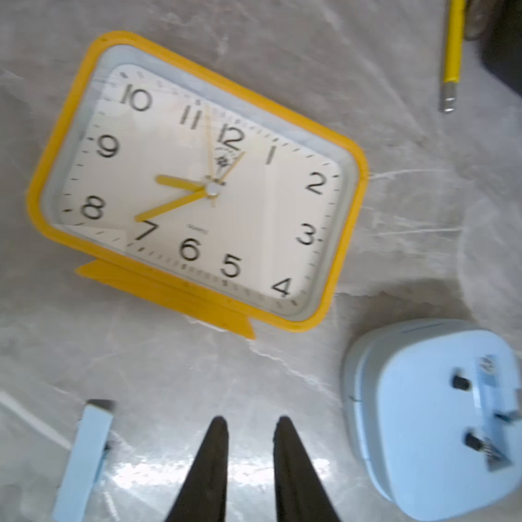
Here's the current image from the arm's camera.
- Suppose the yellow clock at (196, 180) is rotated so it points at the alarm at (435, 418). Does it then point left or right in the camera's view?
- Right.
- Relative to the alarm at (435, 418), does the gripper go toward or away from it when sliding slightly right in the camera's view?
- Toward.
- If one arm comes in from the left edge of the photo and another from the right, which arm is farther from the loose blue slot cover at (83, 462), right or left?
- Right.
